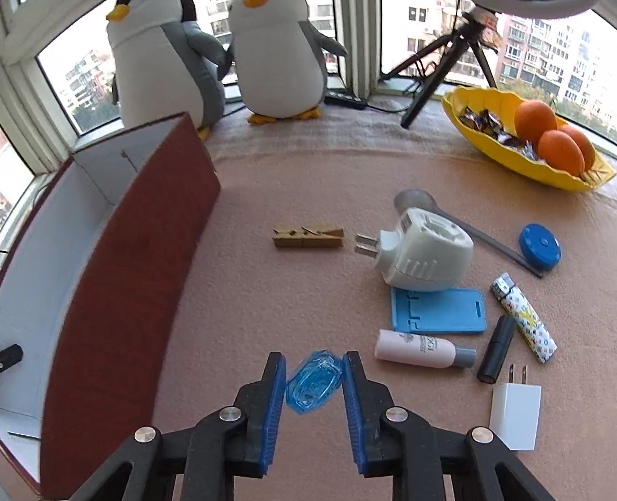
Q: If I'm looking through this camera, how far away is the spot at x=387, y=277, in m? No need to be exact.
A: 0.19 m
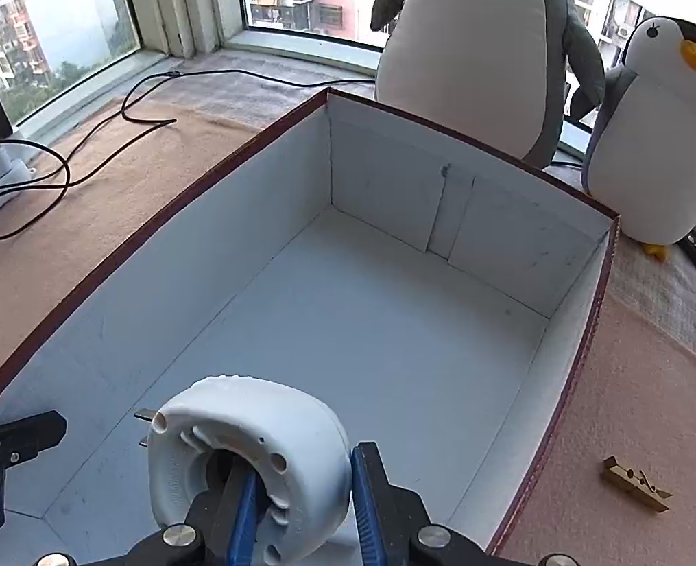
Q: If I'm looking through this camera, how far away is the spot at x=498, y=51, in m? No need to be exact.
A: 0.28 m
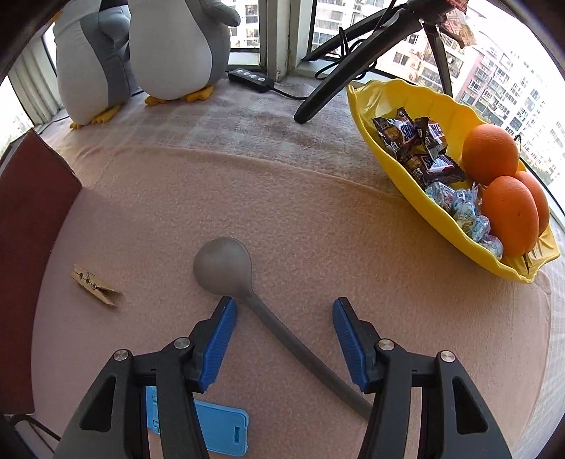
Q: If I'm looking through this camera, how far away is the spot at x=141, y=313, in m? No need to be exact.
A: 0.12 m
